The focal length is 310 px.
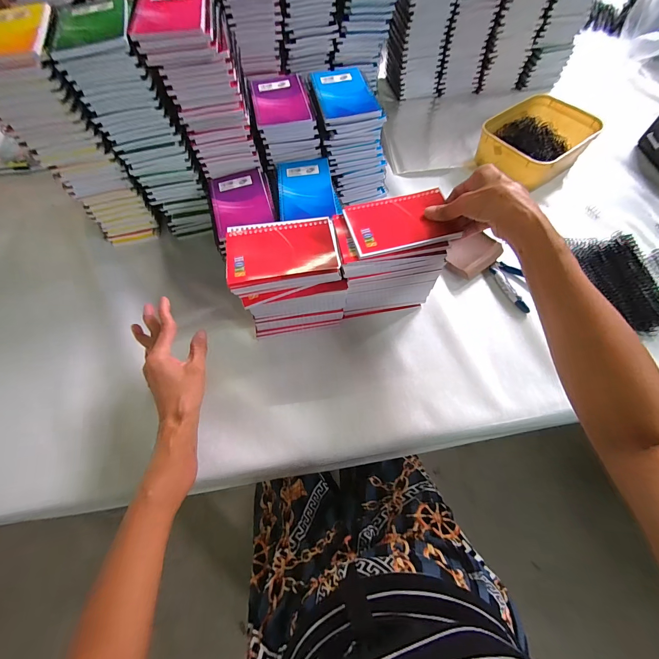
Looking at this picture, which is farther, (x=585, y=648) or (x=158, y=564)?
(x=585, y=648)

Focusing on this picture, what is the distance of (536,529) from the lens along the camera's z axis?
3.490ft

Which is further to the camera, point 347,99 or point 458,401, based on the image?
point 347,99

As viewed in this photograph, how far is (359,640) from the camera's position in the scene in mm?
312

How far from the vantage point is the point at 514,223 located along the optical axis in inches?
12.10

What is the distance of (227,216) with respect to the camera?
1.494ft

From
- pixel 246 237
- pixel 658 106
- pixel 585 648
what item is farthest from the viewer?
pixel 585 648

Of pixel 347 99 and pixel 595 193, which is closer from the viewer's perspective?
pixel 347 99

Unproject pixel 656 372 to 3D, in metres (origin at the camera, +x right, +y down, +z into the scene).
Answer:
(0.268, 0.035, 0.258)

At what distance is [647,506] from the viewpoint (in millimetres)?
223

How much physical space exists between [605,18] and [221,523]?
6.647 feet

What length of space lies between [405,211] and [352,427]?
11.46 inches

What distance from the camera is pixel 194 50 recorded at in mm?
374

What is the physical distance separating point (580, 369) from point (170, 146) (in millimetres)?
574

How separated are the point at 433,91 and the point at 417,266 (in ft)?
2.045

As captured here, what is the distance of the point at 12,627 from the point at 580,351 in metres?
1.974

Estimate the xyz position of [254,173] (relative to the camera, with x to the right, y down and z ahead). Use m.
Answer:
(-0.118, -0.245, 0.492)

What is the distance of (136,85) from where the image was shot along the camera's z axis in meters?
0.388

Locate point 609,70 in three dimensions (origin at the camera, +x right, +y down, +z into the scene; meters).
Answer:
(0.729, -0.676, 0.818)

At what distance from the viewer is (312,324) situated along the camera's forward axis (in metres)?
0.488

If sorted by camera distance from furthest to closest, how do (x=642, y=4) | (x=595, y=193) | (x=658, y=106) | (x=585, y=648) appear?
(x=585, y=648)
(x=642, y=4)
(x=658, y=106)
(x=595, y=193)

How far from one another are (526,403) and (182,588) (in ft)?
3.976

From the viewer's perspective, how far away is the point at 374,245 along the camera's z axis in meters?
0.382
